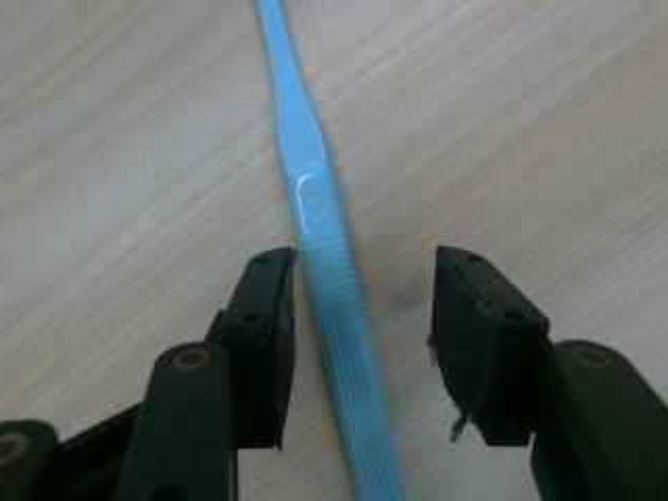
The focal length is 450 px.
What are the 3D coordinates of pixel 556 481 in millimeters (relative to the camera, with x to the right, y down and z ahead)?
(32, 33, 64)

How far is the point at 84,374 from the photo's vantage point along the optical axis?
12.2 centimetres

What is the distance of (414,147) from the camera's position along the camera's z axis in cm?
11.9

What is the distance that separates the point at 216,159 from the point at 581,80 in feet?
0.32

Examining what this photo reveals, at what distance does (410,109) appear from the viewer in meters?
0.12

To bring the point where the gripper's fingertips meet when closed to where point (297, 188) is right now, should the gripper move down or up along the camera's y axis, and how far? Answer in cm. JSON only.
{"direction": "up", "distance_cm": 2.3}

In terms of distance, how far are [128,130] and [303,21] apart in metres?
0.05

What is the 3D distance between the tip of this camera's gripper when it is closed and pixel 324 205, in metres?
0.02

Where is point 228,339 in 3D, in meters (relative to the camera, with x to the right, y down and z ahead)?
(-0.016, 0.014, 0.070)

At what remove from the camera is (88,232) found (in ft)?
0.39

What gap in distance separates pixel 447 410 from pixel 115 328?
9.3cm

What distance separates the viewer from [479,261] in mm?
89

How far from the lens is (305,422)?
124 mm

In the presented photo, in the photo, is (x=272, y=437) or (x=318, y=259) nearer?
(x=272, y=437)

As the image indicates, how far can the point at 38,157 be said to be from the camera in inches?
4.62

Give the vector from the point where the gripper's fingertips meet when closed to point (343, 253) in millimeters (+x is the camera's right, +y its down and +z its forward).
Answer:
(-6, -7, 3)

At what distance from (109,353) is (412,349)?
8.2 cm

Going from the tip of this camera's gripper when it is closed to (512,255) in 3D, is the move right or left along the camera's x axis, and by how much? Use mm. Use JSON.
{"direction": "right", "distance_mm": 39}

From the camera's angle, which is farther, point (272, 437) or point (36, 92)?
point (36, 92)

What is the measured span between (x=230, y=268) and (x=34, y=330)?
0.06 metres

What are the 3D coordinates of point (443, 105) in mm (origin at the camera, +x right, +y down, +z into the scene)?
(29, -38, 119)

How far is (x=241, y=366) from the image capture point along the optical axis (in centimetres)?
7.1

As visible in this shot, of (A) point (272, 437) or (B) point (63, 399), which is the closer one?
(A) point (272, 437)

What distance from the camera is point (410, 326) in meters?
0.12

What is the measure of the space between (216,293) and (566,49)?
0.11m
